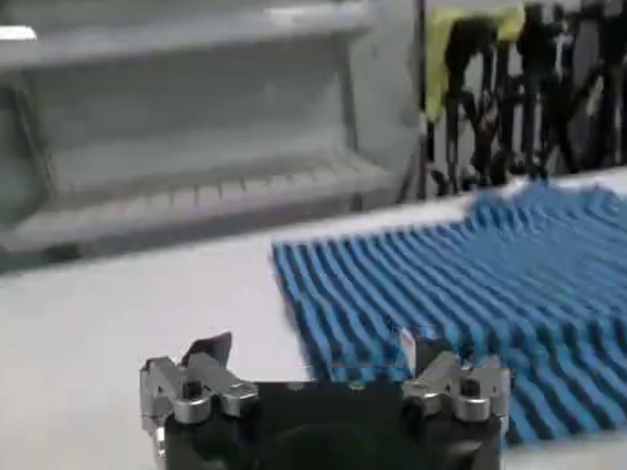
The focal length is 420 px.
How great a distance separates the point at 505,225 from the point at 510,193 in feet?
0.413

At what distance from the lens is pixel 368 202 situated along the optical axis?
1.328 m

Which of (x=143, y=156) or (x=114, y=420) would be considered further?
(x=143, y=156)

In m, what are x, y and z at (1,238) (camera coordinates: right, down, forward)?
(-0.673, 0.007, 0.870)

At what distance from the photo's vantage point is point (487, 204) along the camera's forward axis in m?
0.533

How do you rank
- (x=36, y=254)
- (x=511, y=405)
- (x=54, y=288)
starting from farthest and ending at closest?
(x=36, y=254), (x=54, y=288), (x=511, y=405)

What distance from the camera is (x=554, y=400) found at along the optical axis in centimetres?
24.5

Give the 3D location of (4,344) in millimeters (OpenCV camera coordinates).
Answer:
(-274, 97, 356)

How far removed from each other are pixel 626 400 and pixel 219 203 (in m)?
0.824

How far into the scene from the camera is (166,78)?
1.172 metres

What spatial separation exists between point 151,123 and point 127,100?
0.287 ft

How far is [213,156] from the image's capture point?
4.169 feet

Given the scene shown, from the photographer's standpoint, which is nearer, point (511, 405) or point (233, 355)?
point (511, 405)

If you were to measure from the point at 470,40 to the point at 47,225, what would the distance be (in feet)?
3.567

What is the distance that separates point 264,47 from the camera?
1.208 meters

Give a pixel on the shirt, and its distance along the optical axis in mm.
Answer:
(508, 275), 389 mm

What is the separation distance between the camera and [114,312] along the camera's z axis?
39.1cm

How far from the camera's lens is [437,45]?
3.677 ft
